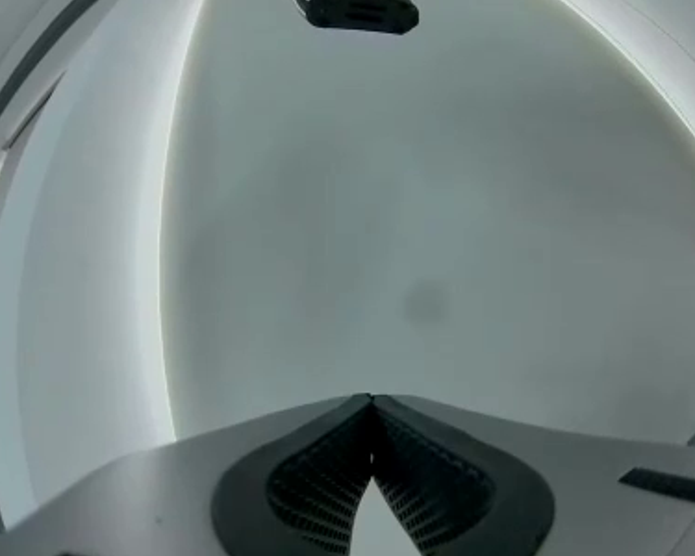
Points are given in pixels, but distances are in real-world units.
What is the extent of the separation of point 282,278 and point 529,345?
25.3 cm

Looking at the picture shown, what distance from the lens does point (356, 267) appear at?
11.00 inches

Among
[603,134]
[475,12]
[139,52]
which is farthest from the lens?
[139,52]

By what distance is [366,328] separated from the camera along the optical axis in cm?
26.6

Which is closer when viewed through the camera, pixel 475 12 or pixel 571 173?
pixel 571 173

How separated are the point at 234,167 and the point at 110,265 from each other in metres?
0.204

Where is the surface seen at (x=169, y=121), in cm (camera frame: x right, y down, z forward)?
(-33.0, -28.2, 42.4)

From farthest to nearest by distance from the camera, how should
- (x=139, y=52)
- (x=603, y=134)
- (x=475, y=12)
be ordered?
(x=139, y=52) → (x=475, y=12) → (x=603, y=134)

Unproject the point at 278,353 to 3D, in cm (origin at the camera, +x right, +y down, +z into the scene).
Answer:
(-7.2, 7.9, 28.6)

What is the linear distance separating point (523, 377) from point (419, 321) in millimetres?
107

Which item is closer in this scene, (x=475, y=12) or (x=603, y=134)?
(x=603, y=134)

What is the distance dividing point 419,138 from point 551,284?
0.680 feet

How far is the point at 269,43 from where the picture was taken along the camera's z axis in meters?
0.405

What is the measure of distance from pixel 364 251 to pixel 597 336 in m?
0.241

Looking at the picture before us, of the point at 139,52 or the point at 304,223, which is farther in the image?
the point at 139,52

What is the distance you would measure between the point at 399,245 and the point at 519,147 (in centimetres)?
17.3

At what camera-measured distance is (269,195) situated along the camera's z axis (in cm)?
32.4

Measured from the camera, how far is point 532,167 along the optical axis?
0.244 metres

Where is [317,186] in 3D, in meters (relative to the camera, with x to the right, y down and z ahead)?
(-0.035, -0.105, 0.309)

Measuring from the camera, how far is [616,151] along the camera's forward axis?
214mm

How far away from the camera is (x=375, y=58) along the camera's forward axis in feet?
1.073

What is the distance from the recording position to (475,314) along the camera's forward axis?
239 millimetres

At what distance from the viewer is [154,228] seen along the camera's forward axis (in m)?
0.361
